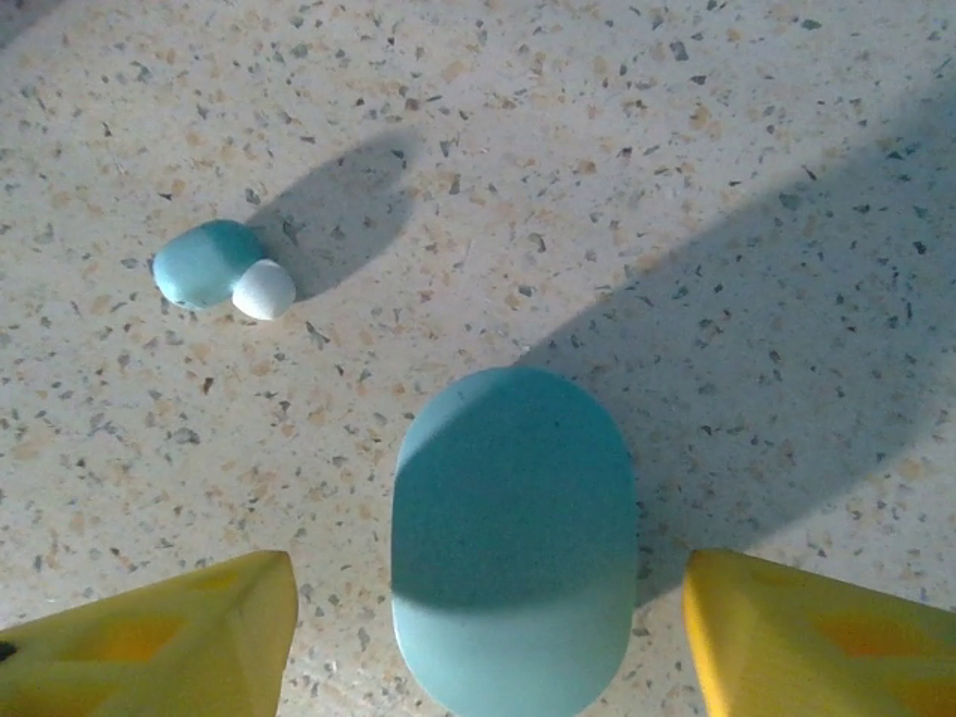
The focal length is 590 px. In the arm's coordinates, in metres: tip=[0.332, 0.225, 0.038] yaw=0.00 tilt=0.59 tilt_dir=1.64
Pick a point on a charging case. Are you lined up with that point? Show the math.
Charging case: pixel (511, 539)
Going straight down, the gripper lands at: (489, 578)
Error right in the image ≈ 0.004 m
Error up in the image ≈ 0.006 m
Image right, in the arm's axes = (cos(yaw), sin(yaw)) = (cos(0.00), sin(0.00)) = (1.000, 0.000)
Image up, in the arm's axes = (-sin(yaw), cos(yaw)) = (0.000, 1.000)
Move = error right · image right + error up · image up = 0.004 · (1.000, 0.000) + 0.006 · (0.000, 1.000) = (0.004, 0.006) m
Goal = tip + move = (0.332, 0.225) + (0.004, 0.006) = (0.336, 0.231) m
Distance to move = √(0.004² + 0.006²) = 0.007 m
Lined up (within 0.02 m)? 0.007 < 0.02, so yes
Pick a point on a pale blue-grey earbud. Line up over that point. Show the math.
Pale blue-grey earbud: pixel (221, 269)
Going straight down, the gripper lands at: (489, 578)
Error right in the image ≈ -0.052 m
Error up in the image ≈ 0.055 m
Image right, in the arm's axes = (cos(yaw), sin(yaw)) = (cos(0.00), sin(0.00)) = (1.000, 0.000)
Image up, in the arm's axes = (-sin(yaw), cos(yaw)) = (0.000, 1.000)
Move = error right · image right + error up · image up = -0.052 · (1.000, 0.000) + 0.055 · (0.000, 1.000) = (-0.052, 0.055) m
Goal = tip + move = (0.332, 0.225) + (-0.052, 0.055) = (0.280, 0.280) m
Distance to move = √((-0.052)² + 0.055²) = 0.076 m
Already lined up (within 0.02 m)? 0.076 ≥ 0.02, so no
